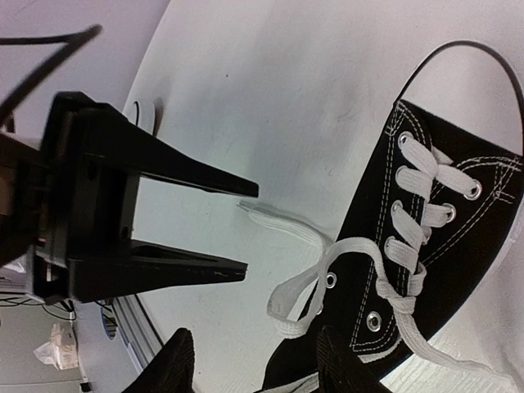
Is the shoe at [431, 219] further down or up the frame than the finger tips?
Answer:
Up.
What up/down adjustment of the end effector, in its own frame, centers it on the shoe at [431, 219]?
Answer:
33 mm up.
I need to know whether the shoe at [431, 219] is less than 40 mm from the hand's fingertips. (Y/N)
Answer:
N.
